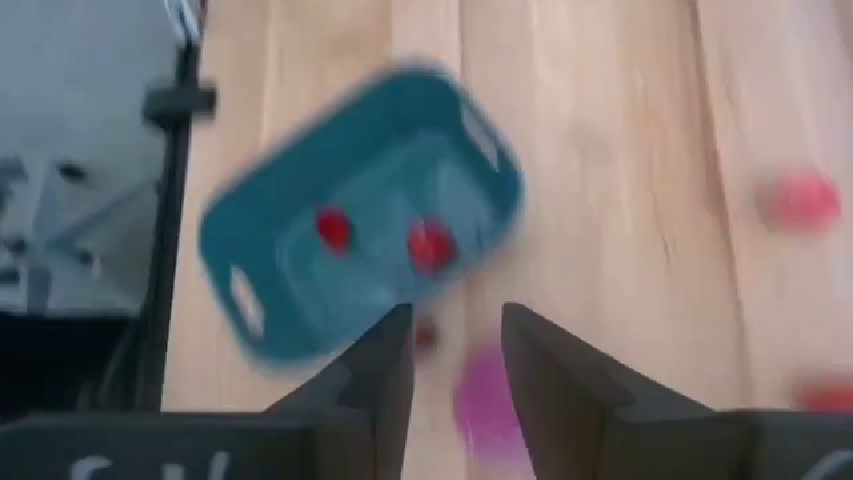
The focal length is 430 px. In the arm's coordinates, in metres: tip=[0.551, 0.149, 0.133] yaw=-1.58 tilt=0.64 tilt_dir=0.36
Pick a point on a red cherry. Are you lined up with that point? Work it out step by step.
Red cherry: pixel (329, 220)
Where the gripper would land if it went straight down: (506, 331)
Error right in the image ≈ -0.101 m
Error up in the image ≈ 0.065 m
Image right, in the arm's axes = (cos(yaw), sin(yaw)) = (cos(-1.58), sin(-1.58)) = (-0.009, -1.000)
Image up, in the arm's axes = (-sin(yaw), cos(yaw)) = (1.000, -0.009)
Move = error right × image right + error up × image up = -0.101 × (-0.009, -1.000) + 0.065 × (1.000, -0.009) = (0.066, 0.100) m
New position = tip + move = (0.551, 0.149) + (0.066, 0.100) = (0.617, 0.249) m
Distance to move = √(0.066² + 0.100²) = 0.120 m
Lined up (within 0.02 m)? 0.120 ≥ 0.02, so no
